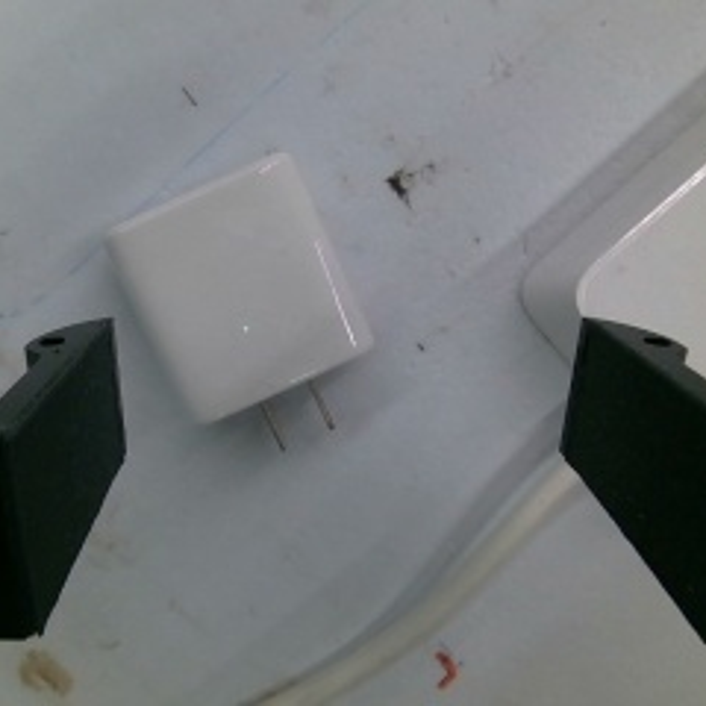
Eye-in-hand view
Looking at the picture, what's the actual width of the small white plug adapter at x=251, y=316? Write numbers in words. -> Two inches.
